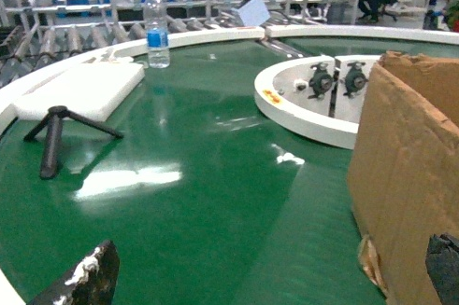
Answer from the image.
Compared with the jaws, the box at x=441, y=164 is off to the right.
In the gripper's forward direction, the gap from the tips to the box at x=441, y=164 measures 141 mm.
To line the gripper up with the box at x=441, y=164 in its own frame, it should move 123 mm to the right and 56 mm down.
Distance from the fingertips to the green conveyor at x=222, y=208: 404 mm.
